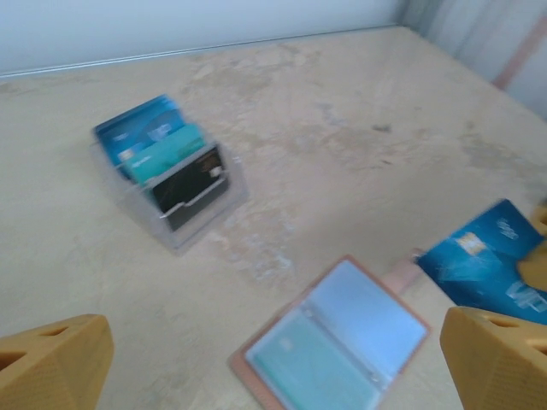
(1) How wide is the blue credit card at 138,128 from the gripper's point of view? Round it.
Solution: It measures about 4 cm.
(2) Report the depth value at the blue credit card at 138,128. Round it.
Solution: 33 cm from the camera.
